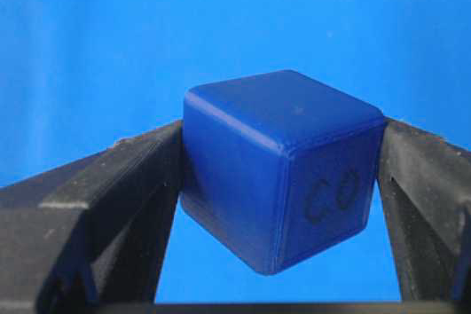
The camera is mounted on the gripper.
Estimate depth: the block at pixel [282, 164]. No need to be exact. 12 cm
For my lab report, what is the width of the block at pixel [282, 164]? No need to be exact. 5 cm
